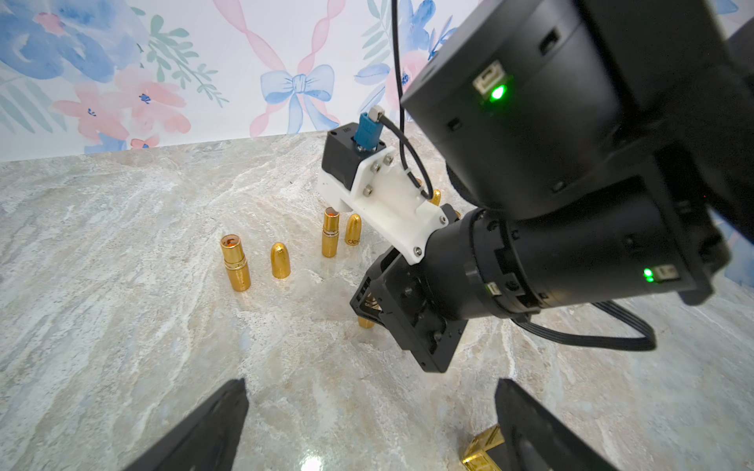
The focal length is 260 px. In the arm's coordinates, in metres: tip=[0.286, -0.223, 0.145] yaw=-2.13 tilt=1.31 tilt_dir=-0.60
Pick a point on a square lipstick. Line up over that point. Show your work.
Square lipstick: pixel (484, 448)
Going straight down, the gripper lands at: (342, 468)
Gap right in the image ≈ 0.094 m
Gap up in the image ≈ 0.007 m
Image right, in the arm's axes = (cos(yaw), sin(yaw)) = (cos(-2.13), sin(-2.13)) = (-0.531, -0.848)
Image up, in the arm's axes = (-sin(yaw), cos(yaw)) = (0.848, -0.531)
Move = gap right · image right + gap up · image up = 0.094 · (-0.531, -0.848) + 0.007 · (0.848, -0.531) = (-0.044, -0.083) m
New position = tip + move = (0.286, -0.223) + (-0.044, -0.083) = (0.242, -0.306) m
Length of the move = √((-0.044)² + (-0.083)²) = 0.094 m
Already lined up (within 0.02 m)? 0.094 ≥ 0.02, so no
